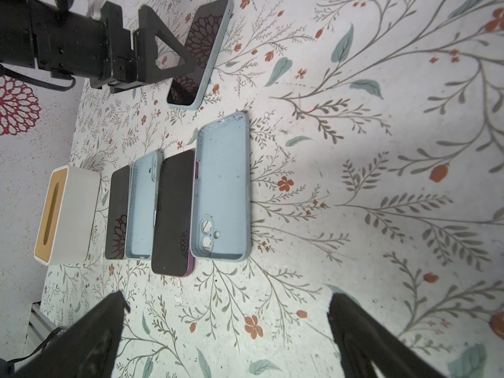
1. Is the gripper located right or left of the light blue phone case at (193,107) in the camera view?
Right
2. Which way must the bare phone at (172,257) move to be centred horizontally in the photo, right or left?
Right
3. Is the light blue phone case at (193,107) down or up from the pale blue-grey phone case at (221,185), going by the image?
Up
